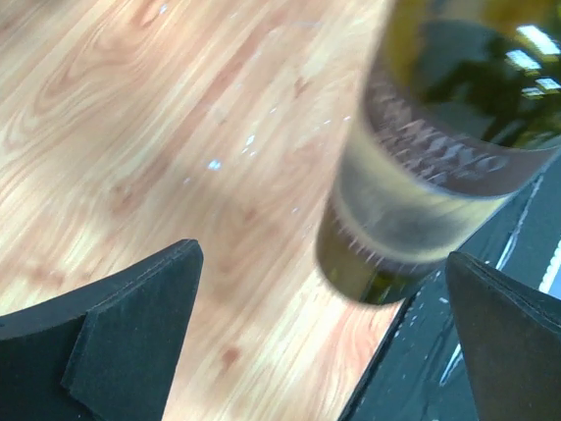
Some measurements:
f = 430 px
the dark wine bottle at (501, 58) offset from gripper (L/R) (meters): right: 0.045
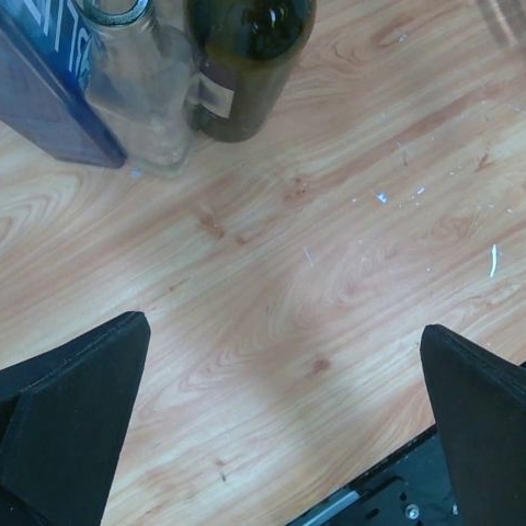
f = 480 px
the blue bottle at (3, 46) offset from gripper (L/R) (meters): left: 0.108
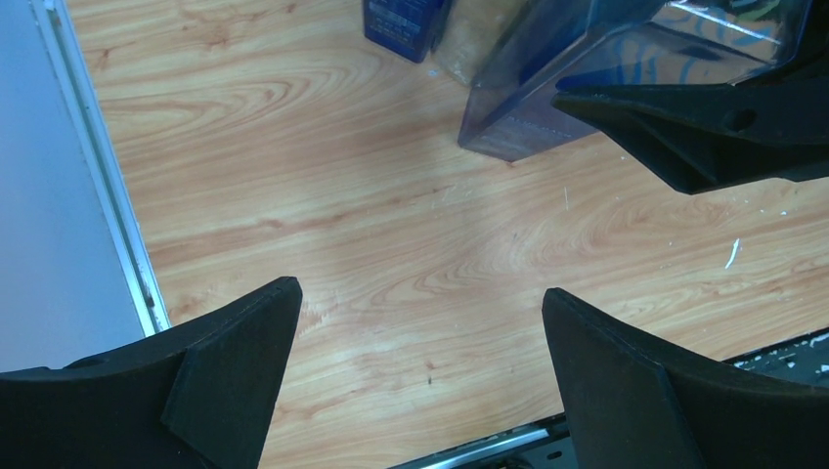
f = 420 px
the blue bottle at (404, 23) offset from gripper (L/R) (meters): left: 0.017
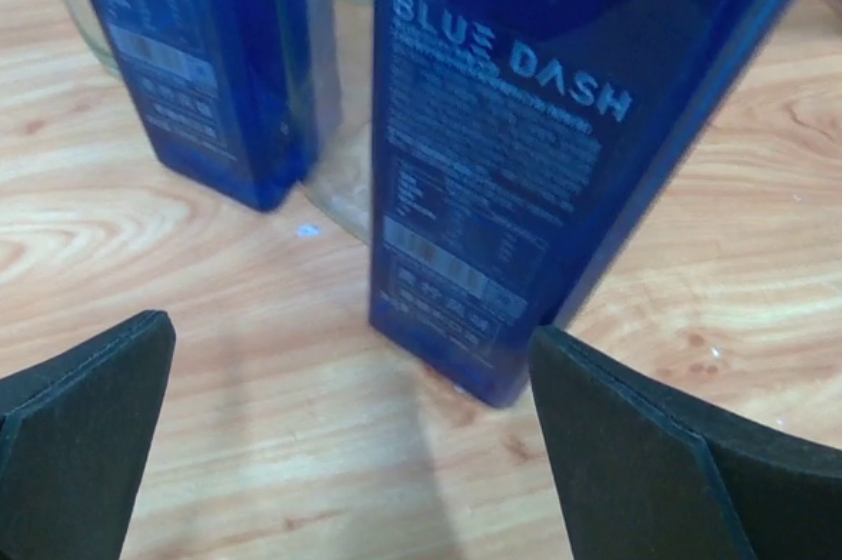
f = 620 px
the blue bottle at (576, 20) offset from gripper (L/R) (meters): right: 0.032
